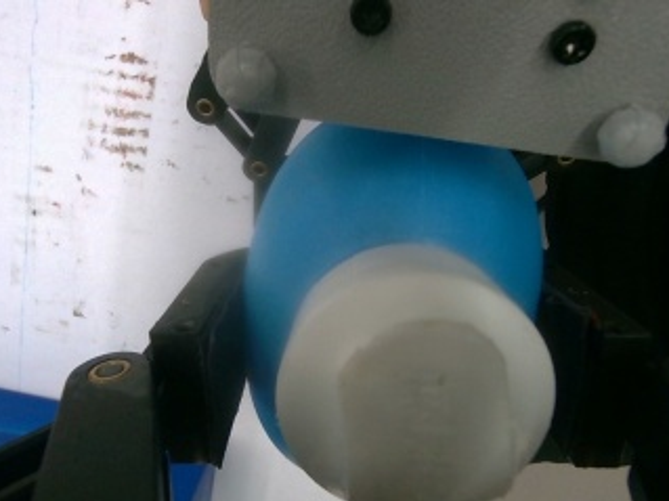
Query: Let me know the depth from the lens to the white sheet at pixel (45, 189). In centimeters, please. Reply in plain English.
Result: The white sheet at pixel (45, 189) lies at roughly 30.4 centimeters from the camera.
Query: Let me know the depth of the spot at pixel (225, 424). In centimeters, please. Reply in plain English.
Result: The spot at pixel (225, 424) lies at roughly 7.9 centimeters from the camera.
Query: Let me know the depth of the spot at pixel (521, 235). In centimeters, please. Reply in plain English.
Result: The spot at pixel (521, 235) lies at roughly 8.0 centimeters from the camera.
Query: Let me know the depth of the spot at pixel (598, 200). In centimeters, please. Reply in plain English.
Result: The spot at pixel (598, 200) lies at roughly 38.0 centimeters from the camera.
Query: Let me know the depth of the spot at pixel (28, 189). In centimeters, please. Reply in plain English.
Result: The spot at pixel (28, 189) lies at roughly 30.4 centimeters from the camera.
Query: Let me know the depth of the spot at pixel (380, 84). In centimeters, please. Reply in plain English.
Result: The spot at pixel (380, 84) lies at roughly 6.1 centimeters from the camera.
